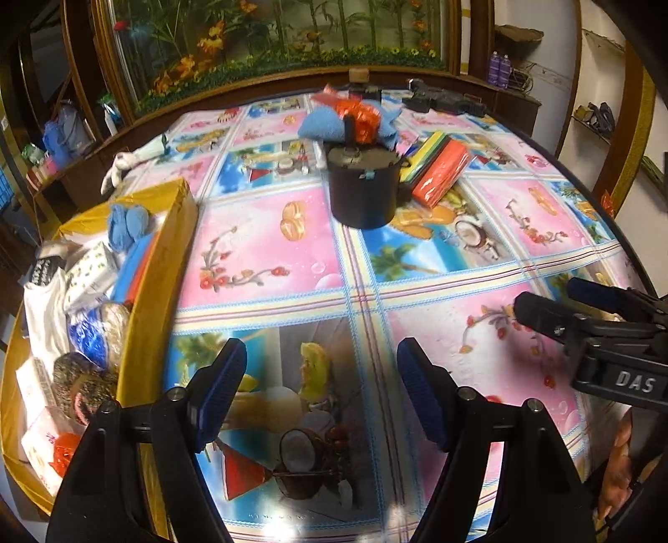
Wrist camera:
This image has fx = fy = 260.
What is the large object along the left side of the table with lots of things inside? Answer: It is a yellow box filled with assorted items.
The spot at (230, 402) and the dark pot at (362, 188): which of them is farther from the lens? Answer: The dark pot at (362, 188) is the more distant one.
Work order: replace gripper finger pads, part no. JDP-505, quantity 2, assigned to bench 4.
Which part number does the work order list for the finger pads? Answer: The work order lists part number JDP-505.
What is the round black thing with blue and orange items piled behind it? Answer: A black pot
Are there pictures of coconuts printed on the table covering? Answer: Yes, the table covering has coconuts printed on it.
